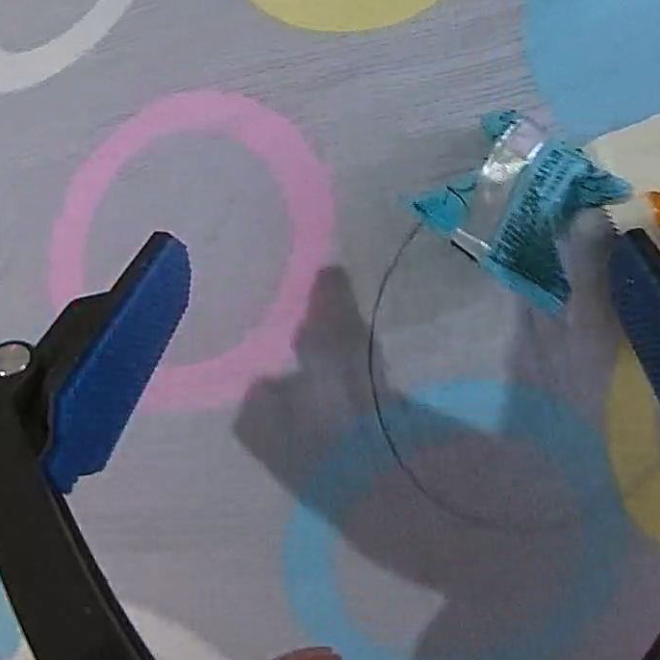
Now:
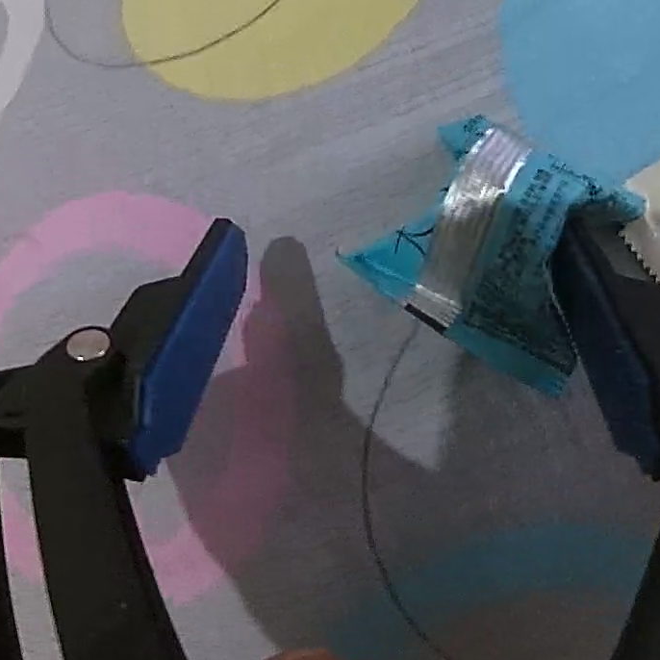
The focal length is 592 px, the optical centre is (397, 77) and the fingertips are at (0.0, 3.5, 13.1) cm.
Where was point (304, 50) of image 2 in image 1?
[375, 0]
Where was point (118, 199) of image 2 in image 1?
[216, 98]
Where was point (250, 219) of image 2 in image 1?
[325, 126]
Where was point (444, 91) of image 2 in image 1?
[478, 49]
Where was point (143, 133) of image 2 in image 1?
[242, 49]
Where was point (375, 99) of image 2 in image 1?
[426, 46]
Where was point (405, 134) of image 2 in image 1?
[446, 75]
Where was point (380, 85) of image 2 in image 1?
[430, 36]
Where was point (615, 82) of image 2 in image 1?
[608, 62]
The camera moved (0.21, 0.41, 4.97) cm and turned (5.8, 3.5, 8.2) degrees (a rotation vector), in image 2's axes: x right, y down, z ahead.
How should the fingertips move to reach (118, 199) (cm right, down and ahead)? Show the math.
In image 1: (216, 98)
Lens distortion: too large to triangulate
Depth by eye ≈ 14.0 cm
Right of the camera ≈ -7.3 cm
Down from the camera ≈ 3.2 cm
Offset = (right, down, depth) - fingertips = (-7.3, 3.2, 14.0) - (0.0, 3.5, 13.1) = (-7.3, -0.3, 0.9) cm
Would closing now pinch that exact spot? no
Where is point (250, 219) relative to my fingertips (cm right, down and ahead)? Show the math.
In image 1: (325, 126)
Lens distortion: too large to triangulate
Depth by eye ≈ 13.7 cm
Right of the camera ≈ -3.6 cm
Down from the camera ≈ 3.4 cm
Offset = (right, down, depth) - fingertips = (-3.6, 3.4, 13.7) - (0.0, 3.5, 13.1) = (-3.6, -0.1, 0.6) cm
Would closing now pinch that exact spot? maybe
